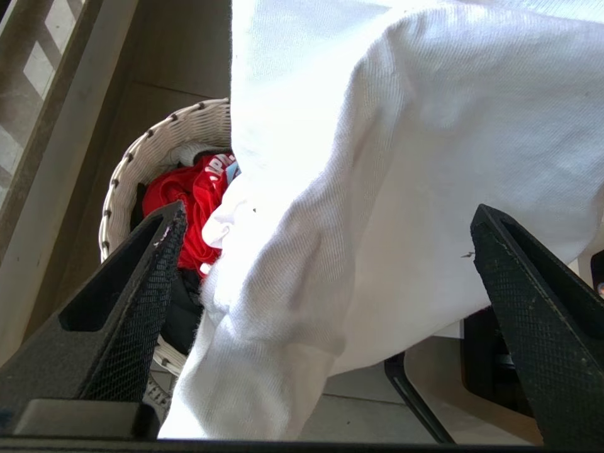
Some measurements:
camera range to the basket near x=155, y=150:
557 mm
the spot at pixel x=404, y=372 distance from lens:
589 mm
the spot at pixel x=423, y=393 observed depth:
584 mm
